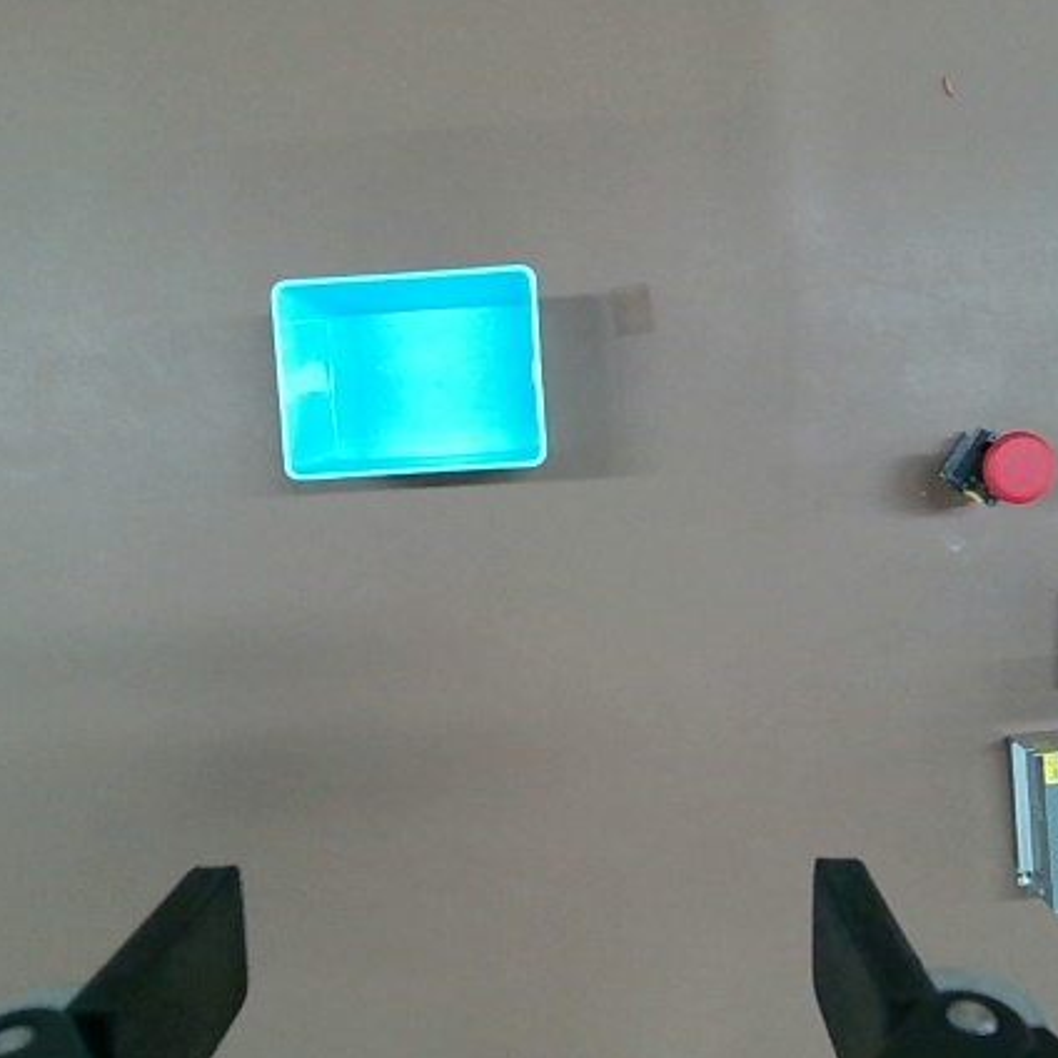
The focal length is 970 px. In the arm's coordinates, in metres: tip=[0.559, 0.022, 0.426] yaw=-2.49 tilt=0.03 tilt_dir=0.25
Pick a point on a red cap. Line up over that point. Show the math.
Red cap: at (1021, 460)
Going straight down, the gripper lands at: (600, 568)
Offset right in the picture ≈ 0.227 m
Offset up in the picture ≈ 0.063 m
Picture right, in the arm's axes = (cos(yaw), sin(yaw)) = (cos(-2.49), sin(-2.49)) = (-0.795, -0.606)
Picture up, in the arm's axes = (-sin(yaw), cos(yaw)) = (0.606, -0.795)
Move = offset right × picture right + offset up × picture up = 0.227 × (-0.795, -0.606) + 0.063 × (0.606, -0.795) = (-0.142, -0.188) m
Target = tip + move = (0.559, 0.022) + (-0.142, -0.188) = (0.417, -0.166) m
Distance to move = √((-0.142)² + (-0.188)²) = 0.236 m
Lined up before the move (within 0.02 m)? 0.236 ≥ 0.02, so no
